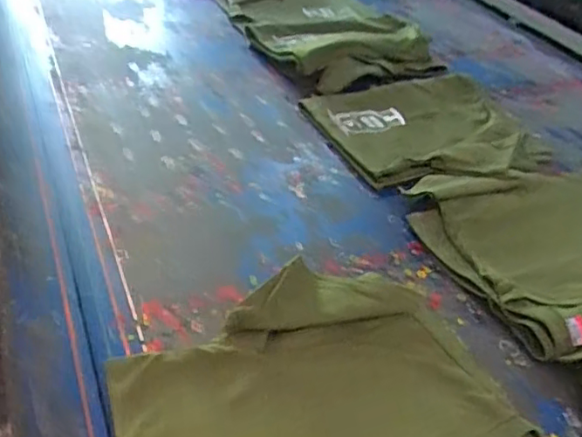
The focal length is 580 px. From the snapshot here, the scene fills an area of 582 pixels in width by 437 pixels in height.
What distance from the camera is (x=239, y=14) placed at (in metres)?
1.271

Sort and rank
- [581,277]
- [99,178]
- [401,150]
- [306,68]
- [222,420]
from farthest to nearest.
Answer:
[306,68], [401,150], [99,178], [581,277], [222,420]

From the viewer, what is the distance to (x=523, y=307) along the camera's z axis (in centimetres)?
62.8

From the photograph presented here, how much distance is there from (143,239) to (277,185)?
0.201 metres

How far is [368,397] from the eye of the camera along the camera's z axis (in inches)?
21.18

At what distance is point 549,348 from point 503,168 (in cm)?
31.7

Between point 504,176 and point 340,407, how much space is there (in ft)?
1.492

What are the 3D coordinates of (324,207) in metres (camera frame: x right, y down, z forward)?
(0.044, -0.015, 0.777)

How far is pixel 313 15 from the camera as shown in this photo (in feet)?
4.171

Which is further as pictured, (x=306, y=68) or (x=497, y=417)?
(x=306, y=68)

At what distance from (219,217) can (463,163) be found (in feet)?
1.172

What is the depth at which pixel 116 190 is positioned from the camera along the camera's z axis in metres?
0.762

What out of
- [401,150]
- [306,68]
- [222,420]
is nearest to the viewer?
[222,420]

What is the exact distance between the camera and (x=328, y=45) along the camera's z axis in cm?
104.4

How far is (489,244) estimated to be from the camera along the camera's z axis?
0.722 m

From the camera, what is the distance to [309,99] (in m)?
0.986

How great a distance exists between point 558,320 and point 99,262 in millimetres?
509

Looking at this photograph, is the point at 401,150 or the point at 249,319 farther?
the point at 401,150

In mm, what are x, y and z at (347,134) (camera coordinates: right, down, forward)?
(91, -135, 928)

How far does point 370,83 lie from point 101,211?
53.7 centimetres

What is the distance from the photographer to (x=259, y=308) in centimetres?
58.5

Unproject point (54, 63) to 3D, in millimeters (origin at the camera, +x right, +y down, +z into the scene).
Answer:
(-404, -265, 996)

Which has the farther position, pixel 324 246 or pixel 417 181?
pixel 417 181
